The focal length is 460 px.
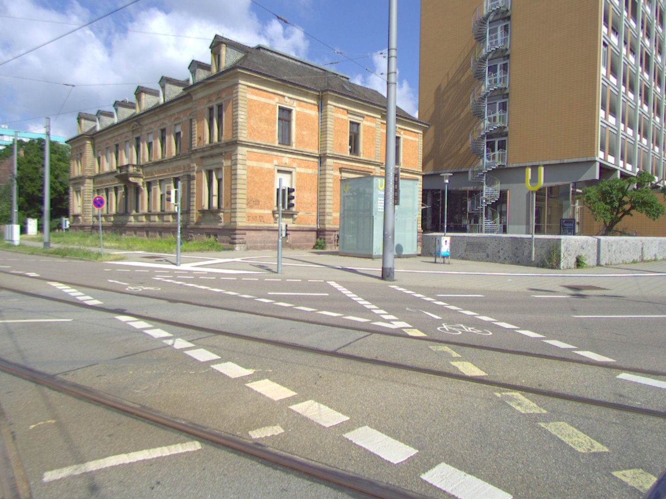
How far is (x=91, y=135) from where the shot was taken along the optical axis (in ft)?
159

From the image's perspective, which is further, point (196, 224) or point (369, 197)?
point (196, 224)

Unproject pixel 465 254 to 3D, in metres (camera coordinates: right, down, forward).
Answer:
(6.94, 0.24, 24.41)

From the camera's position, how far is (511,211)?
44877mm

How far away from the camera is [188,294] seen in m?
10.0

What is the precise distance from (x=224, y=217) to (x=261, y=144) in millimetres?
5115

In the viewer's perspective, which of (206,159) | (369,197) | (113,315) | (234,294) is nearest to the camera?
(113,315)

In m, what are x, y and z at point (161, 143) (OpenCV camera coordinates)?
(-14.42, -8.50, 37.81)

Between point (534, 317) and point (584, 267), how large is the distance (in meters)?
14.2

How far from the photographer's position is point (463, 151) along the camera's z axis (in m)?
47.8

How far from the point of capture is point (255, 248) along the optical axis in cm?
2891

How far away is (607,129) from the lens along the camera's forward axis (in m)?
41.5

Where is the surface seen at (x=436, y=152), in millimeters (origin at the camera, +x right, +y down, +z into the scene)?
(11141, -10131, 50045)

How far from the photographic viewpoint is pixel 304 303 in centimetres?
944

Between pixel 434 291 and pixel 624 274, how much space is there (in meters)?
10.5

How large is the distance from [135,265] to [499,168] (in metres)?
39.1

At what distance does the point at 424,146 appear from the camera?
51.0 m

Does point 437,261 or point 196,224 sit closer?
point 437,261

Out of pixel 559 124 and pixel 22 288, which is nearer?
pixel 22 288

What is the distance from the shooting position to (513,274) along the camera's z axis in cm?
1742

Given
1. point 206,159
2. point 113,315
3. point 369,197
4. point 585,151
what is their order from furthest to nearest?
1. point 585,151
2. point 206,159
3. point 369,197
4. point 113,315

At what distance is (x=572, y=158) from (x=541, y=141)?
3.20 meters

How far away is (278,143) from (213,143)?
14.0ft
